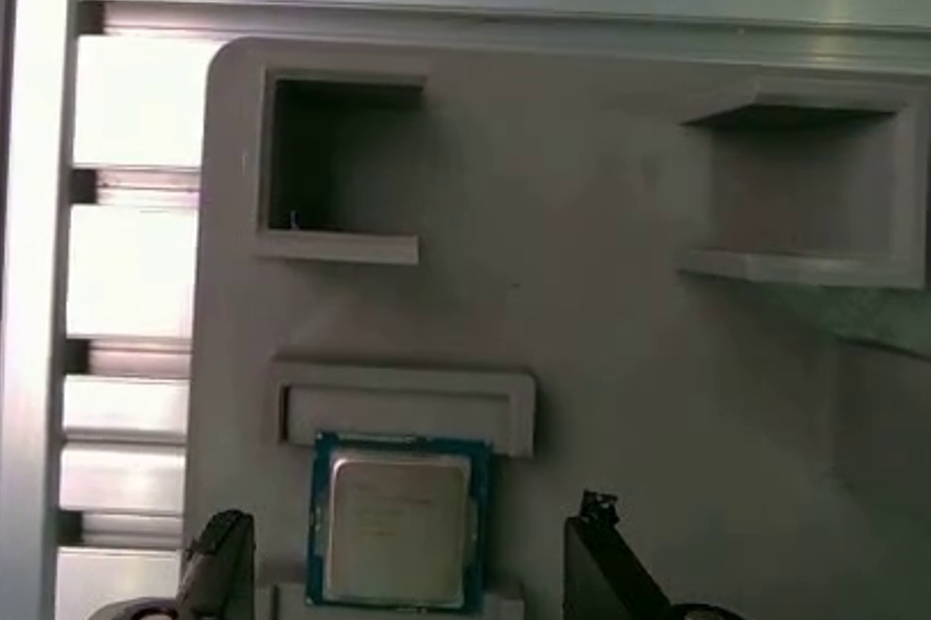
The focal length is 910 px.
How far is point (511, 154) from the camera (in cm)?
20.6
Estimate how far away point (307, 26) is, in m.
0.215
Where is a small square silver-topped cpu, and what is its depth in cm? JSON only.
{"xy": [396, 518], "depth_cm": 19.0}
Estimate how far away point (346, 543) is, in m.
0.190
